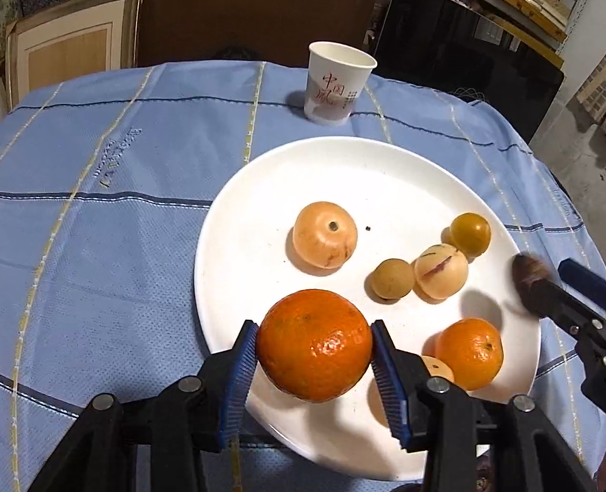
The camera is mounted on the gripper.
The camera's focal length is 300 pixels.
Going by depth from the camera, is the point at column 319, row 106 the nearer one relative to the point at column 346, row 197?

No

Please tell me the depth of the point at column 82, row 372 as seen from the camera. Roughly is fine. Write numbers in words.

Thirteen centimetres

Compute the depth of the point at column 92, row 148 in camera coordinates. Roughly is fine. Write numbers in words.

Twenty-three centimetres

